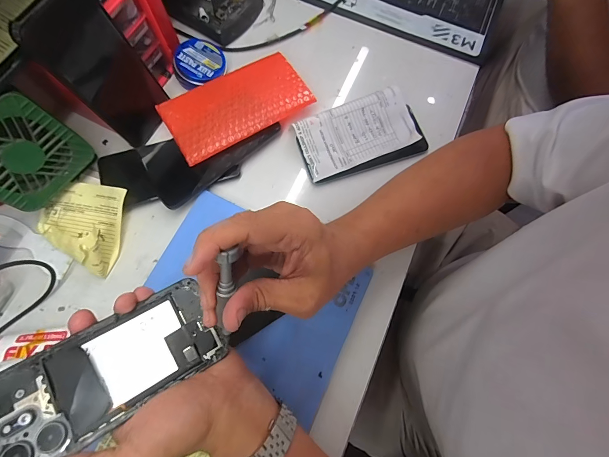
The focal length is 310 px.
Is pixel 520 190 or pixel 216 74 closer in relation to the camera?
pixel 520 190

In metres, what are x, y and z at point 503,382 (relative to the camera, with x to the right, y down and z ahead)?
(0.147, 0.113, 0.236)

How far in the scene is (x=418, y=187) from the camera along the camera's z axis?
0.313m

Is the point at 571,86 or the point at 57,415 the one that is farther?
the point at 571,86

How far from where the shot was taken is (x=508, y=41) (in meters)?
0.659

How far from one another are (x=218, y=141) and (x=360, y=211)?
18.9 cm

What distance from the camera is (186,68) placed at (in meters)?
0.393

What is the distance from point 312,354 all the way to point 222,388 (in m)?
0.115

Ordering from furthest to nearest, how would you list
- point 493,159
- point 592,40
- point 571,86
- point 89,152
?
point 571,86 > point 592,40 > point 89,152 > point 493,159

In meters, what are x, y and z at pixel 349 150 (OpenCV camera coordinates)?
(0.056, -0.099, 0.390)

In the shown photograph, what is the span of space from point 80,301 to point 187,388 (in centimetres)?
19.8

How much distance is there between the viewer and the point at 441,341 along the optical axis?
0.368m

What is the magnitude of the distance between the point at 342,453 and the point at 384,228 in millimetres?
226

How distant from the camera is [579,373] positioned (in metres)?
0.188

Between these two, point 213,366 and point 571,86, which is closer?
point 213,366

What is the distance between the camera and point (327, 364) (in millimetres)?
332

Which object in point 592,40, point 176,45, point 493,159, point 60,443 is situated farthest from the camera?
point 592,40

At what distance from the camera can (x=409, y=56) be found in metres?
0.457

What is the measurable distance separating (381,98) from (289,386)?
1.157 ft

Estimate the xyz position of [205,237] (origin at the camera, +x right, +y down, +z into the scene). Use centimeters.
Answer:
(-6.1, 0.6, 19.5)

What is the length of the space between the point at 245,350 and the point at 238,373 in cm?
6.8

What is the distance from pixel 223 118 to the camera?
0.373m

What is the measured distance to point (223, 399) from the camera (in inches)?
9.44
